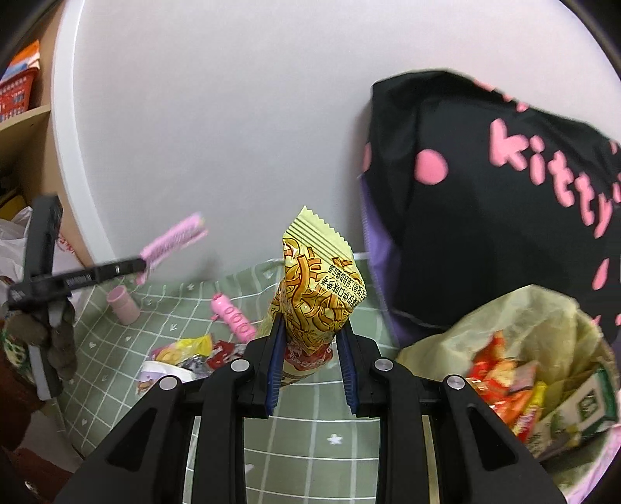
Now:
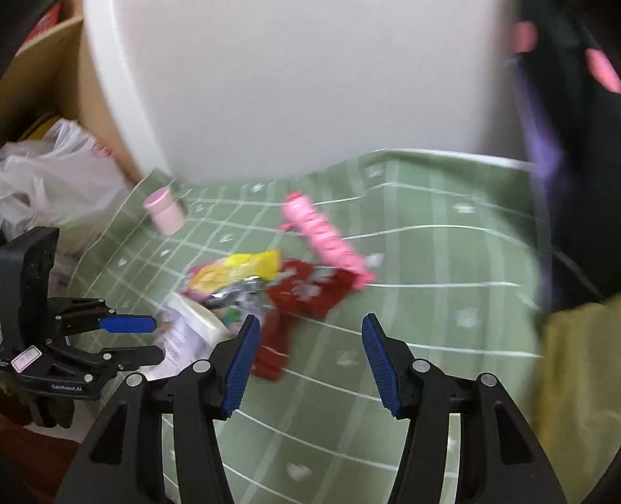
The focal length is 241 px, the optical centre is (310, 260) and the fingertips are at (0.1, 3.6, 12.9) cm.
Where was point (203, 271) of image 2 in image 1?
[163, 353]
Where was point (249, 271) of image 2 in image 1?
[194, 351]
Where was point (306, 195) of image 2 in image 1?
[225, 293]
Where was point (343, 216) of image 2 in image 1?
[251, 308]
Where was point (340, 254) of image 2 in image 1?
[250, 334]
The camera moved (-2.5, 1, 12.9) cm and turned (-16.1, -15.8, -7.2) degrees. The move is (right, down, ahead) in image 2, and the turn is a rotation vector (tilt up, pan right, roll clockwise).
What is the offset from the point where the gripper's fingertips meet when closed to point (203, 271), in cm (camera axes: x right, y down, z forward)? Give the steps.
Same point in image 1: (163, 353)
Lens distortion: too large to triangulate
Depth by eye ≈ 24.8 cm
Right of the camera ≈ -11.9 cm
Down from the camera ≈ 1.2 cm
Offset = (right, down, depth) − fingertips = (-11.9, 1.2, 24.8) − (0.1, 3.6, 12.9) = (-12.0, -2.4, 11.9) cm
Between the fingers? no
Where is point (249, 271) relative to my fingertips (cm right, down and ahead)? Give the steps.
Same point in image 1: (194, 351)
Lens distortion: too large to triangulate
Depth by eye ≈ 23.2 cm
Right of the camera = (x − centre x) × depth ÷ focal length = (249 − 310) × 23.2 ÷ 241 = -5.9 cm
Down from the camera = (y − centre y) × depth ÷ focal length = (271 − 260) × 23.2 ÷ 241 = 1.1 cm
Offset = (right, down, depth) − fingertips = (-5.9, 1.1, 23.2) − (0.1, 3.6, 12.9) = (-6.0, -2.5, 10.3) cm
Between the fingers? no
